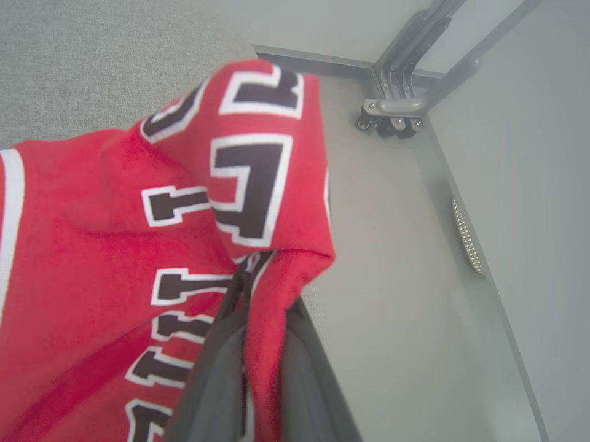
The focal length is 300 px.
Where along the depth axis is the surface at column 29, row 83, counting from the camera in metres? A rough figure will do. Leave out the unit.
0.19
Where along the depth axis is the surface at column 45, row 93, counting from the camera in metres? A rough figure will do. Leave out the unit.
0.19
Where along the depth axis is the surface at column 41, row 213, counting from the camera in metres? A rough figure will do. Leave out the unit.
0.11
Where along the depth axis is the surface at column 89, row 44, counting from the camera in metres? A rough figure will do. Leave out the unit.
0.22
